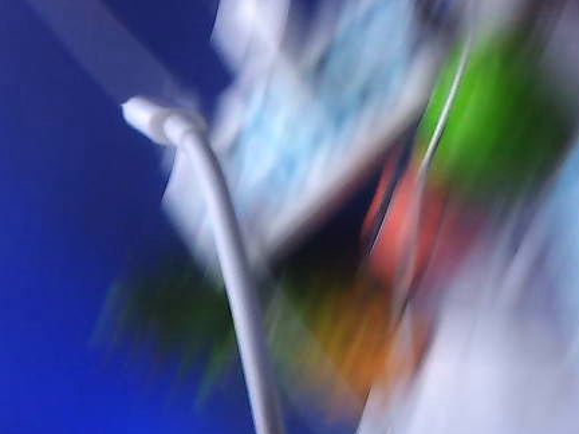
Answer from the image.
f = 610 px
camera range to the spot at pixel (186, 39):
48.9 cm
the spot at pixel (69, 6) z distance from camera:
46.4 cm
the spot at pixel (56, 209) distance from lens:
45.5 cm
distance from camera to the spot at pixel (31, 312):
45.3 cm
